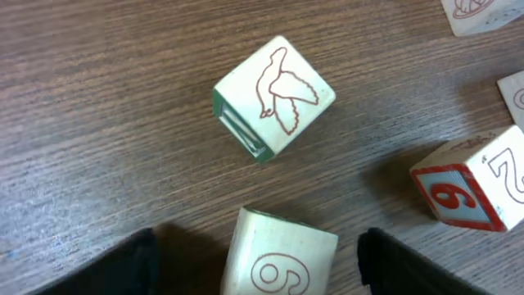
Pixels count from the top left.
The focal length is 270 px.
sideways move to the smeared green-and-white block near (x=273, y=94) (cm; count right as positive) ... 0.4
the pale wooden cube near (x=468, y=176) vert. offset from the tool axis, wrist cam (cm; positive means up) ... 2.1
the smeared green-and-white block near (x=273, y=94) height off gripper centerline, wrist view (cm; count up as positive) ... 5.0
the pale wooden cube near (x=468, y=176) horizontal offset from tool tip (cm; positive means right) ... 7.5
forward fingertip travel left to the pale wooden cube near (x=468, y=176) (cm) ... 1.0
